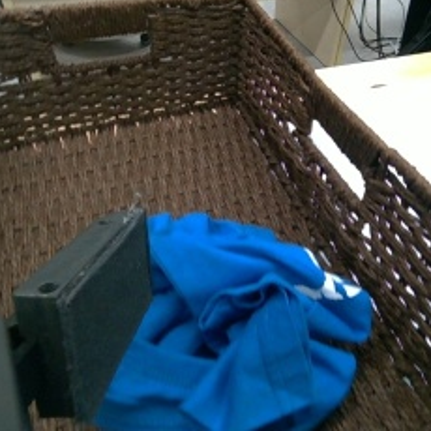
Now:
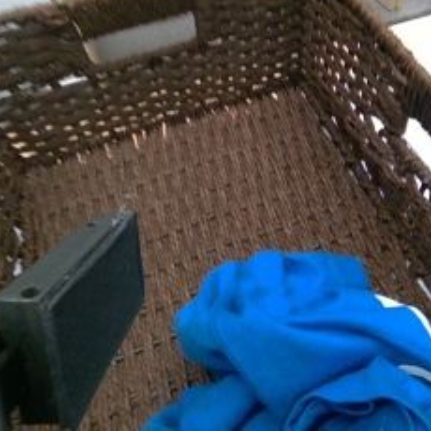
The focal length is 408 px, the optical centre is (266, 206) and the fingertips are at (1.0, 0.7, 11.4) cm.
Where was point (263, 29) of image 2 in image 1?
[207, 53]
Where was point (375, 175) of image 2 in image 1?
[290, 170]
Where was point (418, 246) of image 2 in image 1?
[320, 223]
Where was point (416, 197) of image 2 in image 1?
[317, 180]
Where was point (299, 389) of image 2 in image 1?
[211, 290]
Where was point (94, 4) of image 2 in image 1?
[66, 14]
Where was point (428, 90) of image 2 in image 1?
[322, 95]
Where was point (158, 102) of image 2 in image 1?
[112, 105]
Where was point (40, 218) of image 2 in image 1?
out of view
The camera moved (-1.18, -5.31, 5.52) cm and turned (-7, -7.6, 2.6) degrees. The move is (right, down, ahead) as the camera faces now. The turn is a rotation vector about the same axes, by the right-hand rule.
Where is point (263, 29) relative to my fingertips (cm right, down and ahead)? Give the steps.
In image 1: (207, 53)
Lens distortion: small
Without the rotation = (207, 53) rotated by (7, 7.6, -2.6) degrees = (252, -3)
Shift in y = -3 - 29 = -32 px
Pixels from centre = -3 - 206 = -209 px
Depth = (focal length · move down - pixels from centre · move ahead) / shift = (408 · (-5.31) - (-209) · 5.52) / (-32) = (-2166.48 - (-1153.68)) / (-32) = -1012.8 / (-32) = 31.6 cm
Right of the camera ≈ -0.3 cm
Down from the camera ≈ -13.9 cm
From the fingertips = (right, down, depth) - fingertips = (-0.3, -13.9, 31.6) - (1.0, 0.7, 11.4) = (-1.3, -14.6, 20.2) cm
Between the fingers? no
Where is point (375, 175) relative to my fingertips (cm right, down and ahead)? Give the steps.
In image 1: (290, 170)
Lens distortion: small
Without the rotation = (290, 170) rotated by (7, 7.6, -2.6) degrees = (343, 116)
Shift in y = 116 - 175 = -59 px
Pixels from centre = 116 - 206 = -90 px
Depth = (focal length · move down - pixels from centre · move ahead) / shift = (408 · (-5.31) - (-90) · 5.52) / (-59) = (-2166.48 - (-496.8)) / (-59) = -1669.68 / (-59) = 28.3 cm
Right of the camera = (x - centre x) · depth / focal length = (375 - 266) · 28.3 / 408 = 7.6 cm
Down from the camera = (y - centre y) · depth / focal length = (175 - 206) · 28.3 / 408 = -2.2 cm
From the fingertips = (right, down, depth) - fingertips = (7.6, -2.2, 28.3) - (1.0, 0.7, 11.4) = (6.6, -2.9, 16.9) cm
Between the fingers? no
